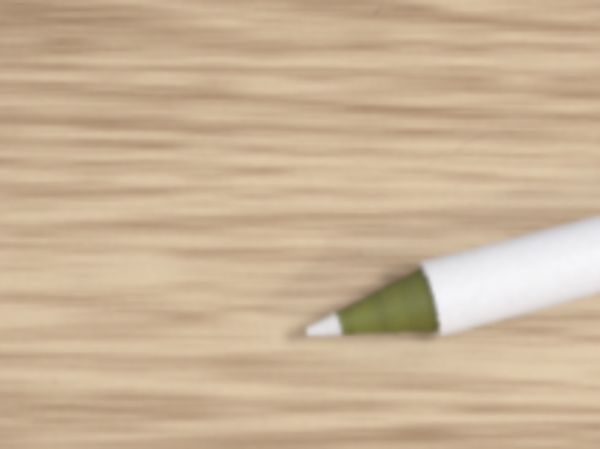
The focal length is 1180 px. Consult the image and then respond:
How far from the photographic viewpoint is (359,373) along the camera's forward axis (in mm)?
165

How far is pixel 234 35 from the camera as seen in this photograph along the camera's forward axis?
202 mm

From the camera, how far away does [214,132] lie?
0.19 m

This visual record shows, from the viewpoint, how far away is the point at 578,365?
0.16 metres

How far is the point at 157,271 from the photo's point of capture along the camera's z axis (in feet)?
0.58
